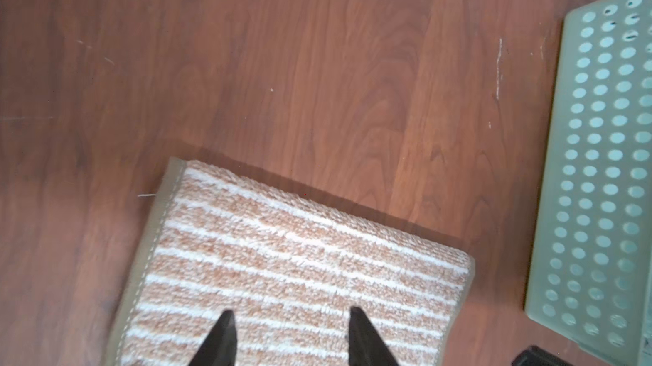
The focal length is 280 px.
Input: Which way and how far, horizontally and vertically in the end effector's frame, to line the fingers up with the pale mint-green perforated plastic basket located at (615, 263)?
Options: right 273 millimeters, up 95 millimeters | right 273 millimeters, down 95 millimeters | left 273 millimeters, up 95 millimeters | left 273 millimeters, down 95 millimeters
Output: right 273 millimeters, down 95 millimeters
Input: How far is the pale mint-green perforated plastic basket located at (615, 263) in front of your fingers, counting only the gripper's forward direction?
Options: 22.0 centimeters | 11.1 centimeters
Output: 11.1 centimeters
